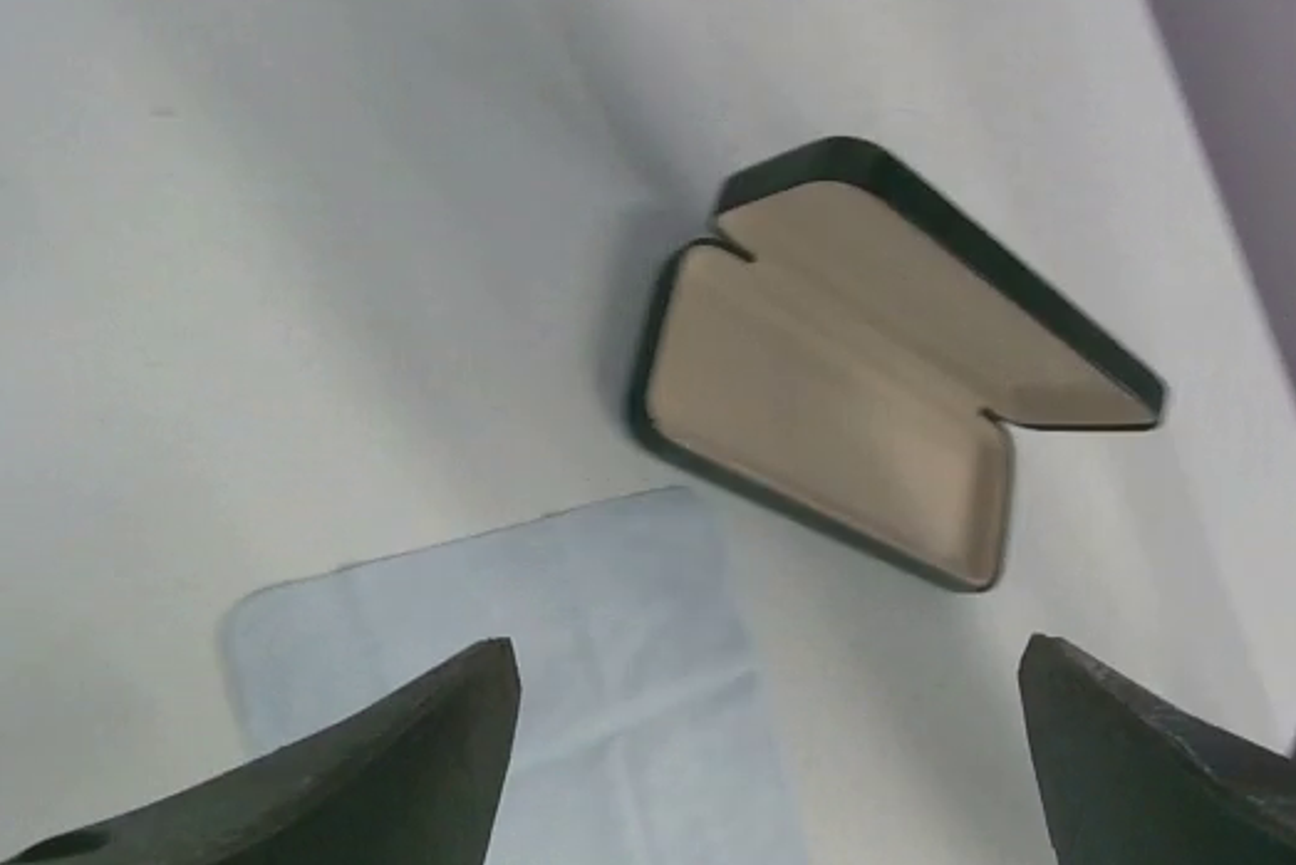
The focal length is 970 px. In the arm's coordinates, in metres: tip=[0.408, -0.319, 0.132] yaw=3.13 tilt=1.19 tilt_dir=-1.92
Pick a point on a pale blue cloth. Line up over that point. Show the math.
Pale blue cloth: at (645, 851)
Going straight down, the gripper lands at: (462, 667)
Offset right in the image ≈ 0.056 m
Offset up in the image ≈ -0.048 m
Image right, in the arm's axes = (cos(yaw), sin(yaw)) = (cos(3.13), sin(3.13)) = (-1.000, 0.012)
Image up, in the arm's axes = (-sin(yaw), cos(yaw)) = (-0.012, -1.000)
Move = offset right * image right + offset up * image up = 0.056 * (-1.000, 0.012) + (-0.048) * (-0.012, -1.000) = (-0.055, 0.049) m
New position = tip + move = (0.408, -0.319) + (-0.055, 0.049) = (0.353, -0.270) m
Distance to move = sqrt((-0.055)^2 + 0.049^2) = 0.074 m
Lined up before the move (within 0.02 m)? 0.074 >= 0.02, so no
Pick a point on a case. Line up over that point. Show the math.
Case: at (848, 343)
Going straight down, the gripper lands at: (462, 667)
Offset right in the image ≈ 0.133 m
Offset up in the image ≈ 0.118 m
Image right, in the arm's axes = (cos(yaw), sin(yaw)) = (cos(3.13), sin(3.13)) = (-1.000, 0.012)
Image up, in the arm's axes = (-sin(yaw), cos(yaw)) = (-0.012, -1.000)
Move = offset right * image right + offset up * image up = 0.133 * (-1.000, 0.012) + 0.118 * (-0.012, -1.000) = (-0.134, -0.116) m
New position = tip + move = (0.408, -0.319) + (-0.134, -0.116) = (0.274, -0.435) m
Distance to move = sqrt((-0.134)^2 + (-0.116)^2) = 0.177 m
Lined up before the move (within 0.02 m)? 0.177 >= 0.02, so no
